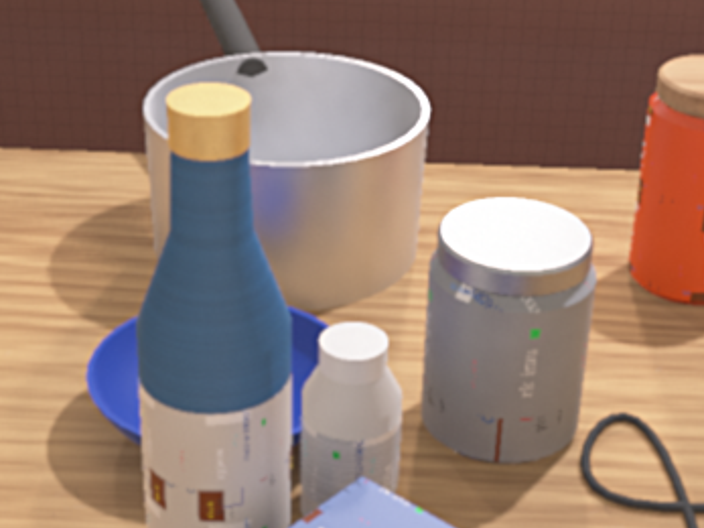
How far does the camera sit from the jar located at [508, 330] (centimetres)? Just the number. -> 65.4
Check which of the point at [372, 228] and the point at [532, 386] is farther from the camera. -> point at [372, 228]
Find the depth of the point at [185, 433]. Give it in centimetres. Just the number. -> 54.0
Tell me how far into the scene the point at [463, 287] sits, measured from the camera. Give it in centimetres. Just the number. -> 65.9
